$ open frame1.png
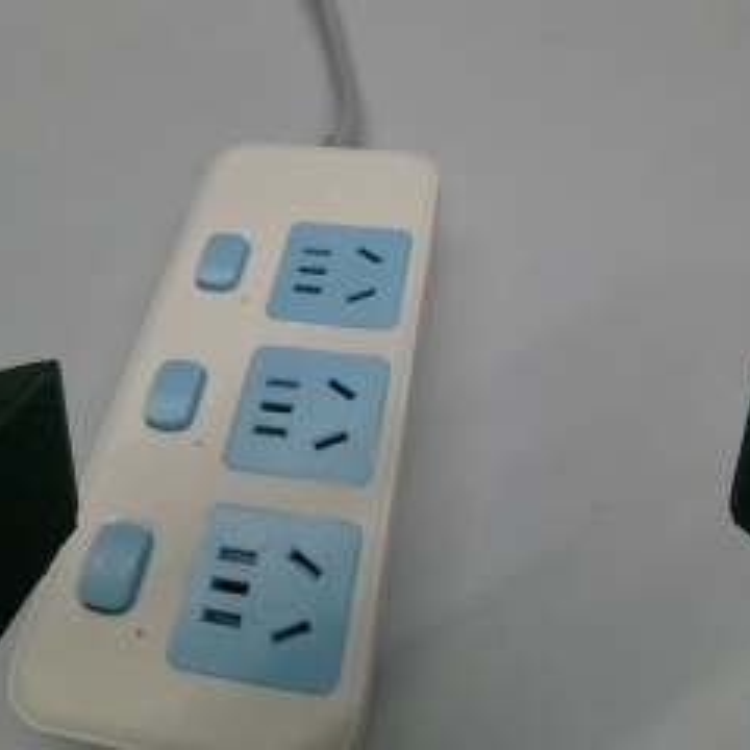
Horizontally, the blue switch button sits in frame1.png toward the left.
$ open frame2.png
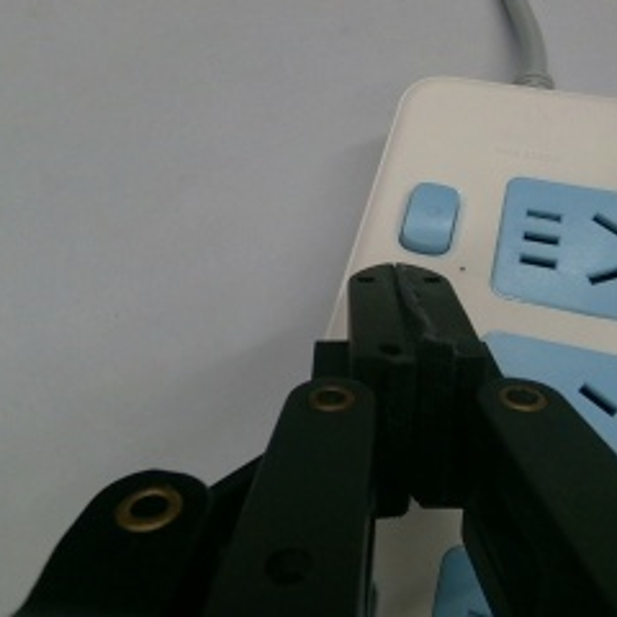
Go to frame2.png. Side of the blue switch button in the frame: right.
